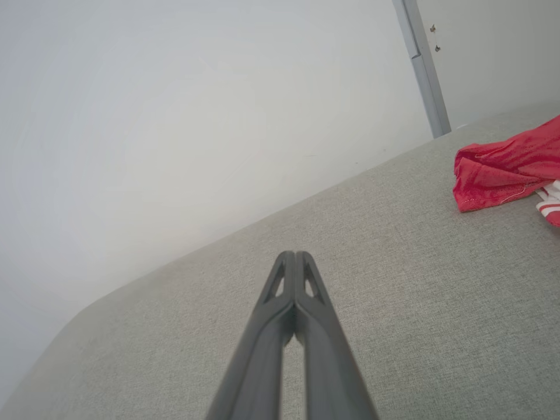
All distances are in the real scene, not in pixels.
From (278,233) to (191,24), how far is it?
1.367 feet

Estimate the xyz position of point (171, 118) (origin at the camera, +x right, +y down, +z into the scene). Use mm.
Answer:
(-225, -191, 628)

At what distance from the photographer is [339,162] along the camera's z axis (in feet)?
2.110

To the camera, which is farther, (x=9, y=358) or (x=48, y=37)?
(x=9, y=358)

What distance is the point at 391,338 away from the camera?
21.0 cm

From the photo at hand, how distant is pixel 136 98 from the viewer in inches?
24.13

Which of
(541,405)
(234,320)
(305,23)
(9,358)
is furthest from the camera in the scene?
(9,358)

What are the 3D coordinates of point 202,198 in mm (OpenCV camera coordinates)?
(-186, -27, 706)

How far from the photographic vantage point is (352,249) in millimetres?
310

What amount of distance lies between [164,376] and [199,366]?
2.04 inches

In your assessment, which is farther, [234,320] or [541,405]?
[234,320]

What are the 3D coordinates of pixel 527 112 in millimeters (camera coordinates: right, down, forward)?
(337, -133, 380)

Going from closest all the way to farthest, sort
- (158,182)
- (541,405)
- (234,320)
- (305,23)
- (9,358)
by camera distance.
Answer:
(541,405)
(234,320)
(305,23)
(158,182)
(9,358)

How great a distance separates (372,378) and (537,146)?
22.9 centimetres

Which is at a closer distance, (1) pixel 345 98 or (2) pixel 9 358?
(1) pixel 345 98

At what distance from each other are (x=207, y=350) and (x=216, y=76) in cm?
49.9

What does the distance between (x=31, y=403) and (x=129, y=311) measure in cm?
19.6

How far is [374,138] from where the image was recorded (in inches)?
24.18

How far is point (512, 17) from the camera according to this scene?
55.2 centimetres

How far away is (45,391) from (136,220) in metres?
0.404

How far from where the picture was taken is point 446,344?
0.188m

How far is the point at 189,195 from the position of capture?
2.314 feet

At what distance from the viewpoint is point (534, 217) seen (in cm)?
23.0
